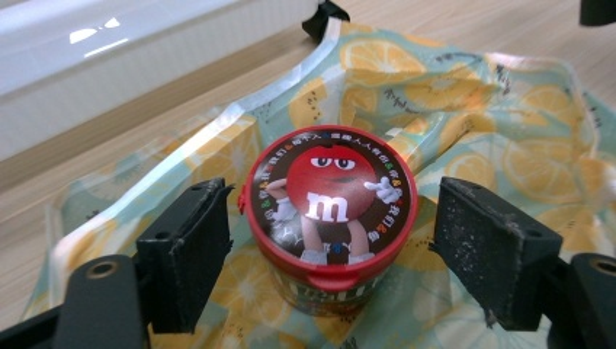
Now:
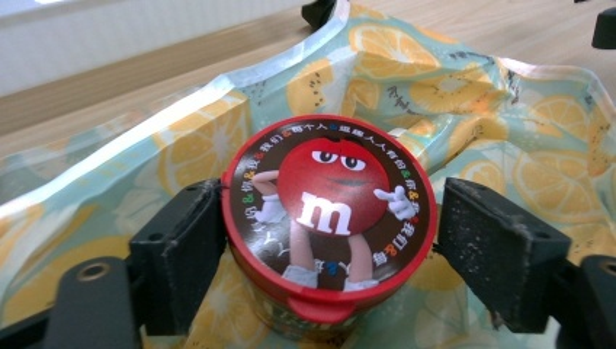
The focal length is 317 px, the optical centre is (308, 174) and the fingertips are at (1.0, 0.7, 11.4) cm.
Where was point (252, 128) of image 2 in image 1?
[262, 144]
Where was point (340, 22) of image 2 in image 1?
[332, 42]
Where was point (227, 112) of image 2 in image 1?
[240, 134]
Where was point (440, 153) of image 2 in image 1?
[432, 149]
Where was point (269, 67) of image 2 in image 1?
[273, 90]
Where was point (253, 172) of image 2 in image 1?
[266, 182]
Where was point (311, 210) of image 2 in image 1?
[315, 206]
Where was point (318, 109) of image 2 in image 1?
[317, 121]
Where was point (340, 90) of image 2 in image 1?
[335, 104]
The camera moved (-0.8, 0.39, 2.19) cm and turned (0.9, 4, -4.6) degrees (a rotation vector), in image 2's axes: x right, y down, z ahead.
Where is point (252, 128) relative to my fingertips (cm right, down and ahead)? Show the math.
In image 1: (262, 144)
Lens distortion: small
With the camera's turn undone = (262, 144) rotated by (-0.9, -4, 4.6) degrees = (242, 144)
Shift in y = 144 - 128 = 16 px
Pixels from centre = 144 - 174 = -30 px
Depth = (focal length * move down - pixels from centre * move ahead) / shift = (317 * 0.39 - (-30) * 2.19) / 16 = (123.63 - (-65.7)) / 16 = 189.33 / 16 = 11.8 cm
Right of the camera = (x - centre x) * depth / focal length = (252 - 308) * 11.8 / 317 = -2.1 cm
Down from the camera = (y - centre y) * depth / focal length = (128 - 174) * 11.8 / 317 = -1.7 cm
From the fingertips = (right, down, depth) - fingertips = (-2.1, -1.7, 11.8) - (1.0, 0.7, 11.4) = (-3.1, -2.4, 0.4) cm
Between the fingers? no
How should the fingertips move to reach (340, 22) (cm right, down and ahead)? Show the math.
In image 1: (332, 42)
Lens distortion: small
With the camera's turn undone = (332, 42) rotated by (-0.9, -4, 4.6) degrees = (320, 50)
Shift in y = 50 - 22 = 28 px
Pixels from centre = 50 - 174 = -124 px
Depth = (focal length * move down - pixels from centre * move ahead) / shift = (317 * 0.39 - (-124) * 2.19) / 28 = (123.63 - (-271.56)) / 28 = 395.19 / 28 = 14.1 cm
Right of the camera = (x - centre x) * depth / focal length = (340 - 308) * 14.1 / 317 = 1.4 cm
Down from the camera = (y - centre y) * depth / focal length = (22 - 174) * 14.1 / 317 = -6.8 cm
From the fingertips = (right, down, depth) - fingertips = (1.4, -6.8, 14.1) - (1.0, 0.7, 11.4) = (0.4, -7.5, 2.7) cm
Between the fingers? no
